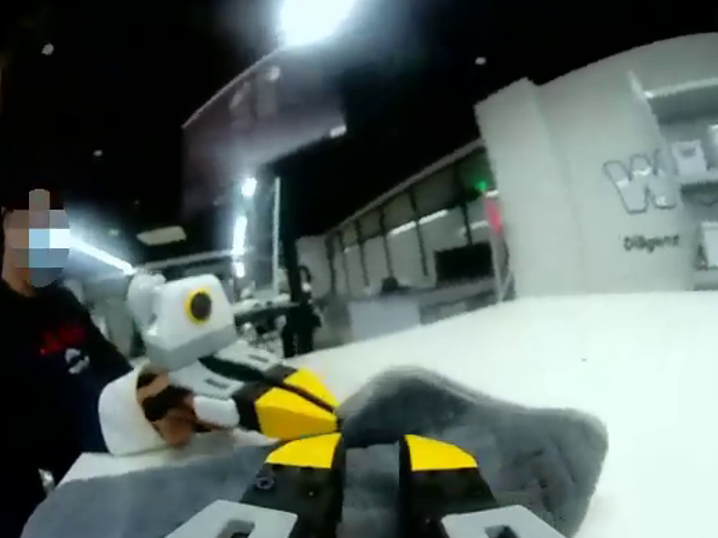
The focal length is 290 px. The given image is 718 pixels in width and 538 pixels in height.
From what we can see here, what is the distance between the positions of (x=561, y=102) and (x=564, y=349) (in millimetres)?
2661

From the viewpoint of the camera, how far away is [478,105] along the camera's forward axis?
242.3 cm

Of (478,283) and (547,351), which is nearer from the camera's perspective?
(547,351)

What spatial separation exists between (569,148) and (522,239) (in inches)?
37.76

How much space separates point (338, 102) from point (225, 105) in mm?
386

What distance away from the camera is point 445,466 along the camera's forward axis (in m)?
0.075

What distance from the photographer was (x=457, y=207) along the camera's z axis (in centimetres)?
366.4

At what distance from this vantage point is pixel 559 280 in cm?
205.0

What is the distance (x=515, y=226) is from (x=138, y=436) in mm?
2728

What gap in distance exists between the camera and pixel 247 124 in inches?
24.79

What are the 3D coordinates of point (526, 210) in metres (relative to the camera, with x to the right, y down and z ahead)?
(1.444, -0.546, 2.215)

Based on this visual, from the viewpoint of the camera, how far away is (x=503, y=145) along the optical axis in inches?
90.68

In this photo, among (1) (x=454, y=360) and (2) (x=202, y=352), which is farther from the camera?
(1) (x=454, y=360)

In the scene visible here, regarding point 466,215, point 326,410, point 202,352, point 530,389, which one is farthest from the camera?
point 466,215

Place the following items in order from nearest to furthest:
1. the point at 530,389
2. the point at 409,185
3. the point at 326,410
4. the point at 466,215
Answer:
the point at 326,410 → the point at 530,389 → the point at 466,215 → the point at 409,185

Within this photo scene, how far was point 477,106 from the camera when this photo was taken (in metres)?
2.442

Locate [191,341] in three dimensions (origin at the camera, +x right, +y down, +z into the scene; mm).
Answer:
(-128, 52, 191)

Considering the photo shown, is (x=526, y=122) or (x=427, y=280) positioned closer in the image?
(x=526, y=122)

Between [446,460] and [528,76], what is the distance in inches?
120.28

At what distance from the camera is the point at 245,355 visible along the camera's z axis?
216mm

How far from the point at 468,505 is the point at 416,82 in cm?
291.8

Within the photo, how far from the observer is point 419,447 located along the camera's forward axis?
0.289 feet

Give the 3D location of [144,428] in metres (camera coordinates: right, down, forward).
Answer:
(-0.270, 0.187, 0.249)
